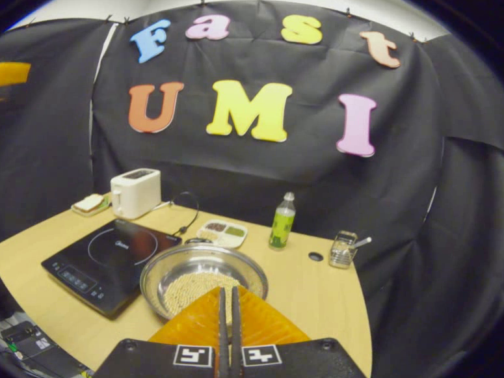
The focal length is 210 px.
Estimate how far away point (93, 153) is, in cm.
99.6
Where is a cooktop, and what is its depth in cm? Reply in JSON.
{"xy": [97, 265], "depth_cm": 41.4}
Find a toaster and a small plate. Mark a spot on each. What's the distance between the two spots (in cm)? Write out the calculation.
Toaster: at (135, 185), depth ≈ 70.0 cm
Small plate: at (222, 231), depth ≈ 72.9 cm
Difference in the image plane ≈ 36.5 cm
Depth difference = 72.9 - 70.0 = 2.9 cm
Straight-line distance = √(difference in the image plane² + depth difference²) = √(36.5² + 2.9²) = 36.6 cm
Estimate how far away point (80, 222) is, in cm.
63.7
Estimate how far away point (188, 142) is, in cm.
90.3
